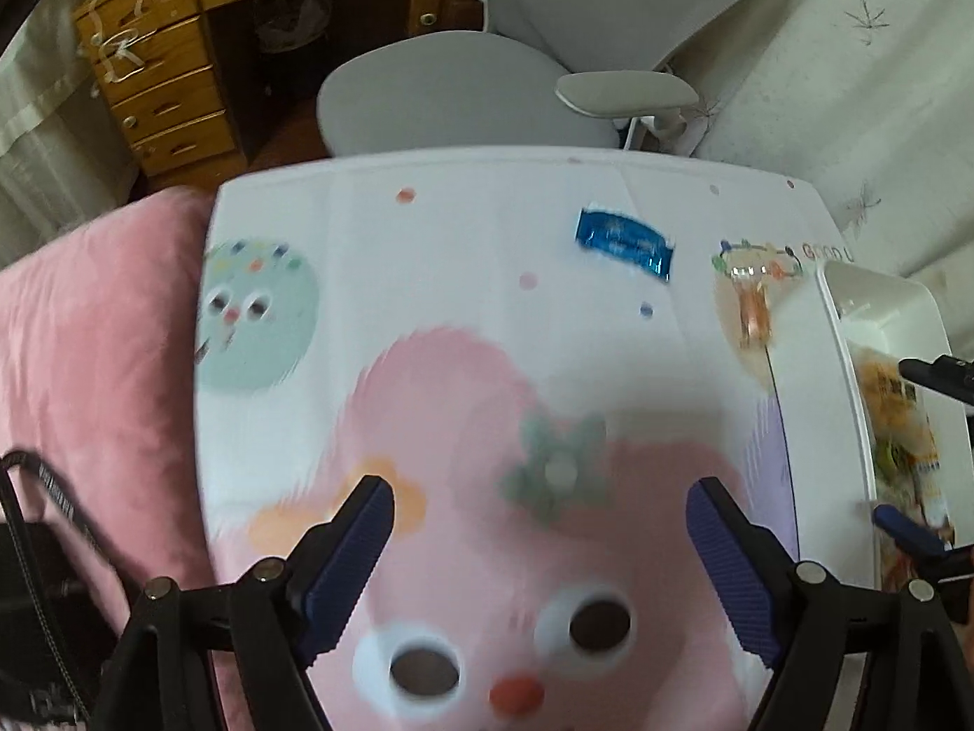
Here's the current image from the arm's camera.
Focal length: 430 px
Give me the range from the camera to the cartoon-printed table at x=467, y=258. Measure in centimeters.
roughly 29.0 cm
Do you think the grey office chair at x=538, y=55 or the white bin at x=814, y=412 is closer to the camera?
the white bin
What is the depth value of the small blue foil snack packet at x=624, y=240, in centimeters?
roughly 30.5 cm
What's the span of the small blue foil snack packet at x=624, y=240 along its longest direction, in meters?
roughly 0.077 m
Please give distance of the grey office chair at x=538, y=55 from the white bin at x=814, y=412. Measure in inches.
roughly 30.9 in
